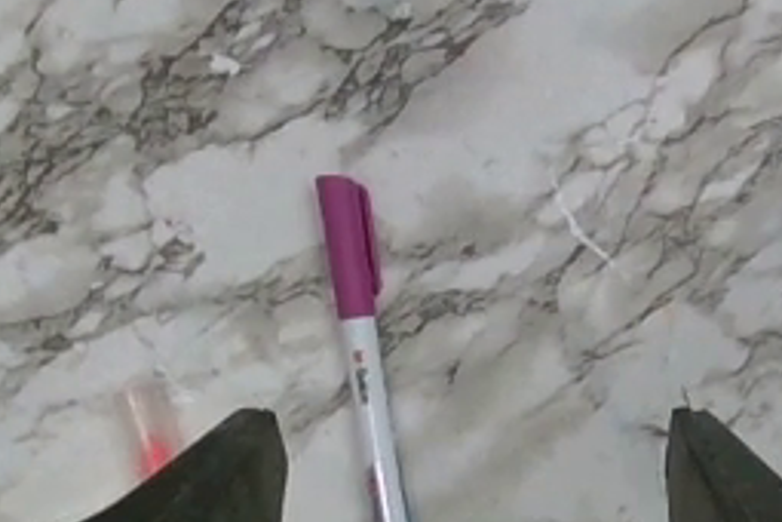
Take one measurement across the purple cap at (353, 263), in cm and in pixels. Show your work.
Physical size ≈ 4.0 cm
Opposite edges: (339, 176), (362, 315)
Size in pixels = √((362 − 339)² + (315 − 176)²) = 141 px
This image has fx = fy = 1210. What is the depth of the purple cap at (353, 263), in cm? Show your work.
Depth = focal length × physical size ÷ size in pixels = 1210 × 4.0 ÷ 141 = 34.3 cm
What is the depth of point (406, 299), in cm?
35.3
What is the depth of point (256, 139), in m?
0.352
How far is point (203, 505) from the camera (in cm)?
11.0
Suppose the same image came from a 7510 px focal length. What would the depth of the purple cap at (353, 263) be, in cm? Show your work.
Depth = focal length × physical size ÷ size in pixels = 7510 × 4.0 ÷ 141 = 213.0 cm
